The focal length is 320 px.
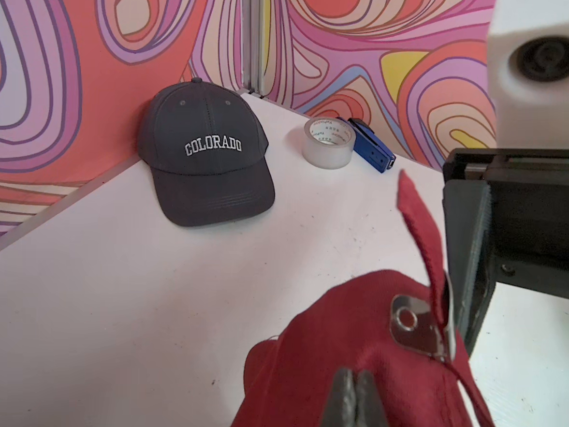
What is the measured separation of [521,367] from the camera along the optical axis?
356 mm

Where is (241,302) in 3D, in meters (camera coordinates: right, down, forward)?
(-0.046, 0.099, 0.410)

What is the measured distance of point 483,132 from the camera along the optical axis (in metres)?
0.592

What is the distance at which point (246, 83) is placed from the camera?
814mm

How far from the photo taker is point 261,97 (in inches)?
31.20

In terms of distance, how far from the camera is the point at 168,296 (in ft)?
1.364

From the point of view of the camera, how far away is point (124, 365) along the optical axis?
1.194 feet

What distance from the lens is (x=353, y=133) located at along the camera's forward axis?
59.9 centimetres

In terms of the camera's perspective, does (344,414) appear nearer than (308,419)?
Yes

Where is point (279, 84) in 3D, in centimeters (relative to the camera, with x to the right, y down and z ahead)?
(-0.6, -29.3, 79.6)

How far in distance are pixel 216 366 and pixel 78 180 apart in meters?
0.352

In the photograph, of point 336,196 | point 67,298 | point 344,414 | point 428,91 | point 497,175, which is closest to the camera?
point 344,414

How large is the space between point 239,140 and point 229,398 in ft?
1.076

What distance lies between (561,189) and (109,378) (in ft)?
1.307

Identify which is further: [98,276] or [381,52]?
[381,52]

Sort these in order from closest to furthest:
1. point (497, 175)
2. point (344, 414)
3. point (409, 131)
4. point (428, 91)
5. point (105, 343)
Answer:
point (344, 414) < point (497, 175) < point (105, 343) < point (428, 91) < point (409, 131)

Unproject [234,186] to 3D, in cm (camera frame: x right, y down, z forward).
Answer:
(-6.8, -3.8, 50.5)

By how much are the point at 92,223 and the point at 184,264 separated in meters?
0.137

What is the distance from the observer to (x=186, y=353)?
14.60 inches

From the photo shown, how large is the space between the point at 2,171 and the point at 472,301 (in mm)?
537

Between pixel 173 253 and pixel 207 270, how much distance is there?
2.03 inches

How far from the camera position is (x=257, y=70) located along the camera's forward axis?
0.795 m

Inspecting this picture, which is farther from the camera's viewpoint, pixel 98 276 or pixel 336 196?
pixel 336 196
